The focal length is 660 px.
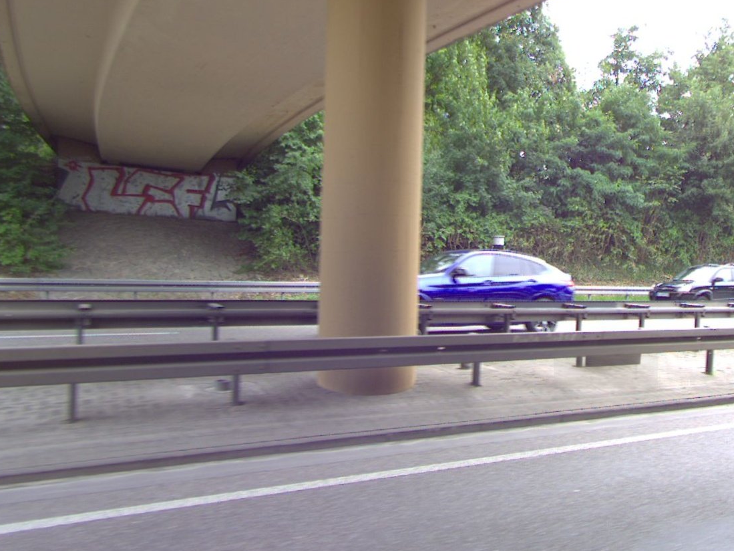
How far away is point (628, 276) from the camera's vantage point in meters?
30.4

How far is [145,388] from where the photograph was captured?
6.92 m

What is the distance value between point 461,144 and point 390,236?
2105cm

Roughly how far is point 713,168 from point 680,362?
88.5ft

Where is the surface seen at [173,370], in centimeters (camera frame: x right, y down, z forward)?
(-162, 78, 594)

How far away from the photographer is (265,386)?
6.98 metres

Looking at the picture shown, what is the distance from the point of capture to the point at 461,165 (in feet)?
94.5

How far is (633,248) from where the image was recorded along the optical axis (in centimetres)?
3170

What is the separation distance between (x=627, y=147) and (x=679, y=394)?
81.6 feet

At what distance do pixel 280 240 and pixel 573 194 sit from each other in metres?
12.9

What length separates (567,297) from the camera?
10.2 meters

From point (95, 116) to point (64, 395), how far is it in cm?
1469

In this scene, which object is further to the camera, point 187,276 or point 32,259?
point 187,276

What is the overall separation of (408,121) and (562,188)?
2405 centimetres

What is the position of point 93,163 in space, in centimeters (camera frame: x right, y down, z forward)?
(-1004, -402, 2644)

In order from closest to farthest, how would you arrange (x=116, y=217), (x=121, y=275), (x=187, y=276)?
(x=121, y=275)
(x=187, y=276)
(x=116, y=217)

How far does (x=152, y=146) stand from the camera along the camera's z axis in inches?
936

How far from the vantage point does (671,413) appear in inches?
268

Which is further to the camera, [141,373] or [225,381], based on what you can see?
[225,381]

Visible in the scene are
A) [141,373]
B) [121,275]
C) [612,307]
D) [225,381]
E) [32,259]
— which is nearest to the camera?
[141,373]

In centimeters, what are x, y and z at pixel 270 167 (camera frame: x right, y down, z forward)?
(-395, -436, 2867)

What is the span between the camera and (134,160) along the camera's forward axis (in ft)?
89.5

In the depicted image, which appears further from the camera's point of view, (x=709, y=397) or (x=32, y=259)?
(x=32, y=259)
